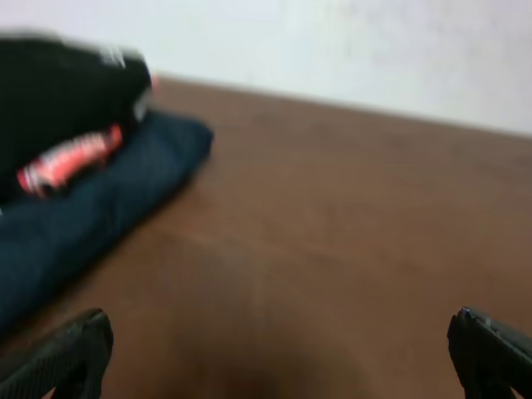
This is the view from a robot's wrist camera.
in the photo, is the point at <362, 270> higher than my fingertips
yes
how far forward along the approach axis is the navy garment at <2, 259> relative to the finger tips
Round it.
9 cm
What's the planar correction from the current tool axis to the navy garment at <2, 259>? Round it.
left by 15 cm; down by 4 cm
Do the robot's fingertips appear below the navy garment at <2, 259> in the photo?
yes
